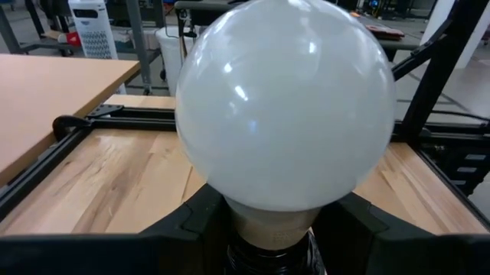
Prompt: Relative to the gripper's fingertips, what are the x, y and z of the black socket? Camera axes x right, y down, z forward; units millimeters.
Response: [-2, 24, -22]

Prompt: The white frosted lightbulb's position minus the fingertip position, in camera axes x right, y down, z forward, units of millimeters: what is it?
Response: [-2, -26, -57]

